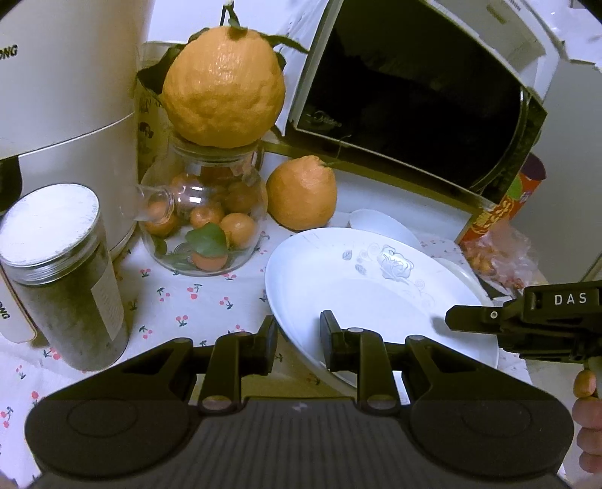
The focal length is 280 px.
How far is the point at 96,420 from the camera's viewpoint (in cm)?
4.2

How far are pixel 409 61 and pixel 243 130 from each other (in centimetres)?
25.9

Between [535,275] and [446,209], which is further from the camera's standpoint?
[535,275]

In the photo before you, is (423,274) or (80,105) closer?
(80,105)

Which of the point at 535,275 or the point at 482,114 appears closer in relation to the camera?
the point at 482,114

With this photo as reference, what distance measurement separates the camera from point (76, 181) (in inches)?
5.61

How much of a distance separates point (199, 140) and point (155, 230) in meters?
0.100

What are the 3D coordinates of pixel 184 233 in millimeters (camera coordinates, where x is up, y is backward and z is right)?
(19, -241, -103)

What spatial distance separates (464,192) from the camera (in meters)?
0.524

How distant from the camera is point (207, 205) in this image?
24.4cm

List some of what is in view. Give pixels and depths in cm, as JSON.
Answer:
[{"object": "microwave", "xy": [418, 93], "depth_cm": 30.4}, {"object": "white bowl", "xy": [383, 221], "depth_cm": 38.5}, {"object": "lidded canister", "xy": [61, 275], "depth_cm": 10.1}, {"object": "white plate", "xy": [368, 286], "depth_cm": 21.9}, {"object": "big citrus", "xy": [223, 85], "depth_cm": 14.9}]

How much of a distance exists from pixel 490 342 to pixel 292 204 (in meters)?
0.261

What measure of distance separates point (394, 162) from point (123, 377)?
1.645 feet

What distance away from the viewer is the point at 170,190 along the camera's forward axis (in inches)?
8.38

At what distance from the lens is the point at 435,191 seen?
0.478 m

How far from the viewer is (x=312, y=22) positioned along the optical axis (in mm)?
273

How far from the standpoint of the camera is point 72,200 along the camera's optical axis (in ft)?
0.390

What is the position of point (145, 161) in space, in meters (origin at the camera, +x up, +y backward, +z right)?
(0.115, -0.296, -0.189)
